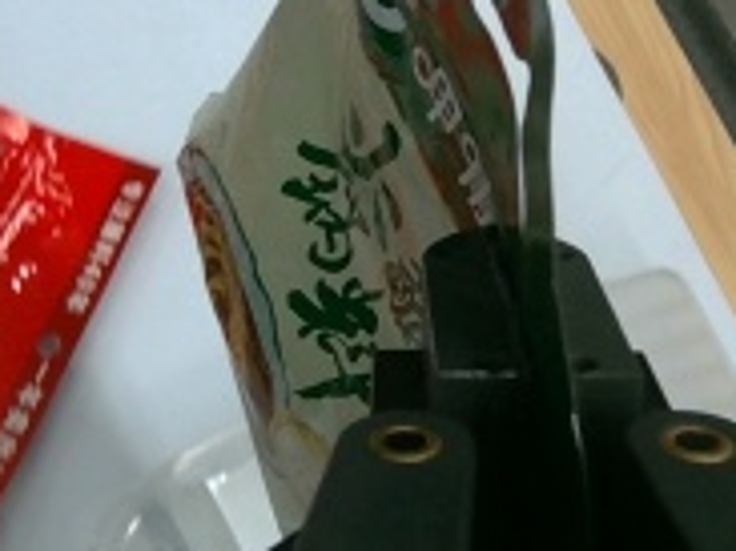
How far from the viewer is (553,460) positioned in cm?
7.8

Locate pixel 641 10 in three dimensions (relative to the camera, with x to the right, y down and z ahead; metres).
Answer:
(0.168, -0.163, 0.520)

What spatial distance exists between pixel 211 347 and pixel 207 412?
25 mm

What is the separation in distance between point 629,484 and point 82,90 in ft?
1.080

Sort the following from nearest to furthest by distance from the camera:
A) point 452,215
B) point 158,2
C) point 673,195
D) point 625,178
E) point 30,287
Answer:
point 452,215
point 30,287
point 158,2
point 625,178
point 673,195

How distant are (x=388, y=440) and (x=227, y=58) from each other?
0.335 meters

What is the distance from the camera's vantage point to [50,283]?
0.323 m

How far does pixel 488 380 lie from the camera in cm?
8.1

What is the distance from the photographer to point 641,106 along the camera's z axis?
49.8cm

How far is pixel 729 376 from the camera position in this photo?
33.5 cm

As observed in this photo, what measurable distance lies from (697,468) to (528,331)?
23 millimetres

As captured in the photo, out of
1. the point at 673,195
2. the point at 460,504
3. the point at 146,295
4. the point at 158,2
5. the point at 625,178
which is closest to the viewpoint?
the point at 460,504

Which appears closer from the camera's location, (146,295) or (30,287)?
(30,287)

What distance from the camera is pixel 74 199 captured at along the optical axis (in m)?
0.335

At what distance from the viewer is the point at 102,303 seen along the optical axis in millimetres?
336

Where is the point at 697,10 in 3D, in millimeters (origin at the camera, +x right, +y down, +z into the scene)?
(557, -447, 1424)

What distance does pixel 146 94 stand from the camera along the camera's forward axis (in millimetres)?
365

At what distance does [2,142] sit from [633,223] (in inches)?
11.72

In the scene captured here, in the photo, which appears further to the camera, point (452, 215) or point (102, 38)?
point (102, 38)

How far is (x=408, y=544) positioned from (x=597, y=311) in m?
0.040

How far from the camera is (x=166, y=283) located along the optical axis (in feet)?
1.139

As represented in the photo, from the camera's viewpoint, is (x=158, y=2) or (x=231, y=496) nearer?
(x=231, y=496)

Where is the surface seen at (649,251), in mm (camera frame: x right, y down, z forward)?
(146, -13, 445)
